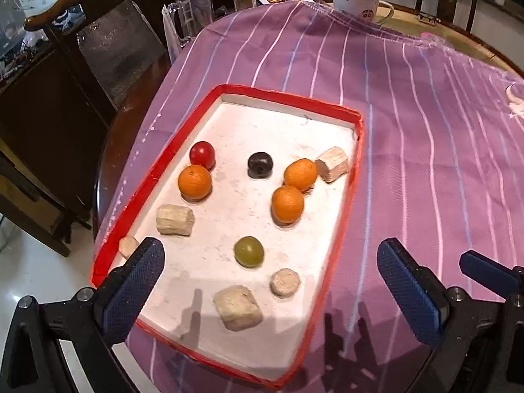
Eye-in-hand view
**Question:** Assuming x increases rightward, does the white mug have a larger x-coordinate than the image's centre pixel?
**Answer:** Yes

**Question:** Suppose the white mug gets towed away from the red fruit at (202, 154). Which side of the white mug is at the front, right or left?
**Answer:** Right

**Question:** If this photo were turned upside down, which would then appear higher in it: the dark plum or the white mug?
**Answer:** The dark plum

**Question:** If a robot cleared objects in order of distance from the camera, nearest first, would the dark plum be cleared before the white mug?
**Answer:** Yes

